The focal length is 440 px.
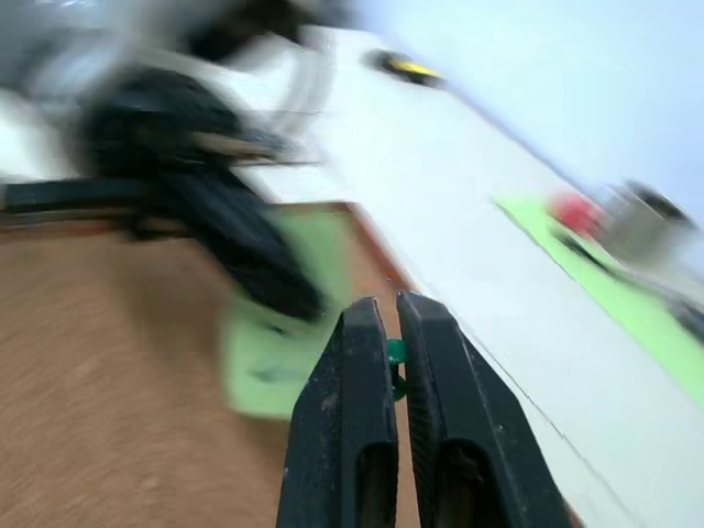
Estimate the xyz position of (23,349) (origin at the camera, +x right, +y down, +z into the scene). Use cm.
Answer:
(-15.3, 4.0, 20.4)

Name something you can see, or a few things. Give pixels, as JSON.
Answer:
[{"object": "green pushpin", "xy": [395, 354]}]

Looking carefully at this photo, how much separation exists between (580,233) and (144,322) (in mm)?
488

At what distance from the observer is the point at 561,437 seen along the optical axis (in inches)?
11.22

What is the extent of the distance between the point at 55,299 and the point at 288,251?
158 millimetres

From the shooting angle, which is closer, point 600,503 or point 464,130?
point 600,503

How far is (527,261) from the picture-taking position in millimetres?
438

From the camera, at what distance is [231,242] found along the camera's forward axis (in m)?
0.144

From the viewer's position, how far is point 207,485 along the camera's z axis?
0.187 m

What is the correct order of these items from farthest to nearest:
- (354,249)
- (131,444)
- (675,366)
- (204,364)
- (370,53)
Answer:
(370,53) → (675,366) → (354,249) → (204,364) → (131,444)

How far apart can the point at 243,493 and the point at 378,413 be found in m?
0.158

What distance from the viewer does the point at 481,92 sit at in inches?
30.05

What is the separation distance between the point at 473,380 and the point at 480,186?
50.1 centimetres

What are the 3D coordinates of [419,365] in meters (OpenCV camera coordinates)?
(0.012, 0.017, 0.071)

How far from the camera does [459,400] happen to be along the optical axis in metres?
0.064

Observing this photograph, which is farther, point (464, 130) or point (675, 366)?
point (464, 130)

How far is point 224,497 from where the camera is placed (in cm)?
18.6

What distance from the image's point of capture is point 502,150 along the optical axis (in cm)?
65.6
